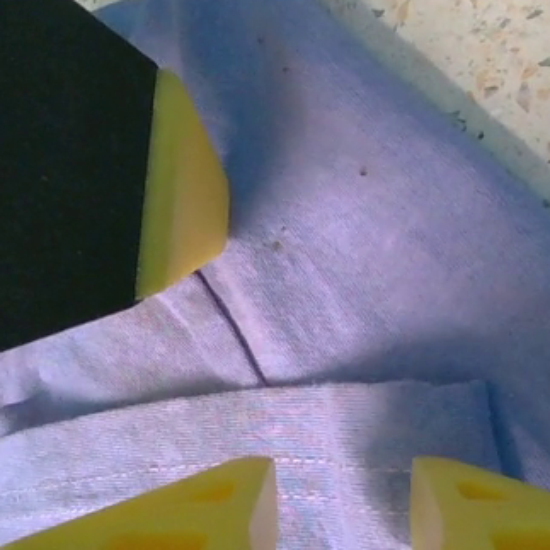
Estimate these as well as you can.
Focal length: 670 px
* **the cloth @ (x=392, y=268) offset left or right (cm; positive means right):** 1
* **depth reading for the cloth @ (x=392, y=268) (cm):** 12
